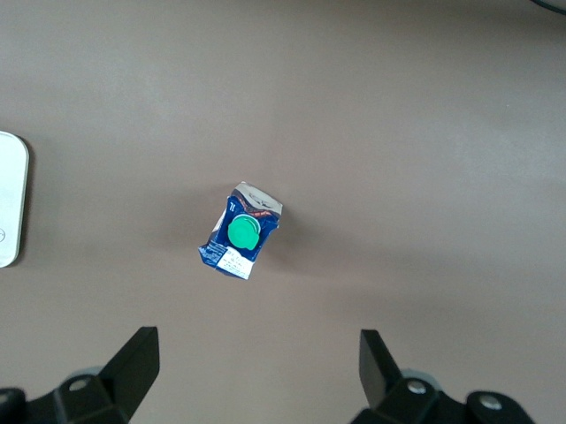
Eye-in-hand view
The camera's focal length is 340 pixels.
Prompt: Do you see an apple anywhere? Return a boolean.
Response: False

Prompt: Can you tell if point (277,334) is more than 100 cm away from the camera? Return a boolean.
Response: False

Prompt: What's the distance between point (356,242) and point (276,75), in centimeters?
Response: Best guess: 28.9 cm.

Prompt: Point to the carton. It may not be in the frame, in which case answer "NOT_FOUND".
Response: (243,231)

